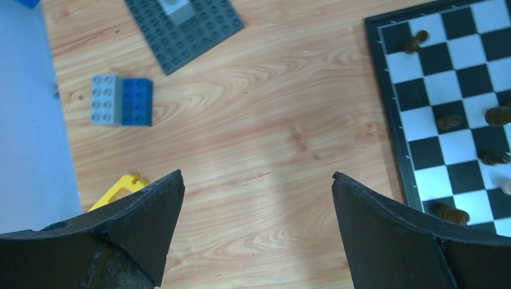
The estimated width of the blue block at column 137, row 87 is 0.038 m.
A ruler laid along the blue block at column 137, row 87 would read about 0.063 m.
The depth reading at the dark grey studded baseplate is 0.354 m.
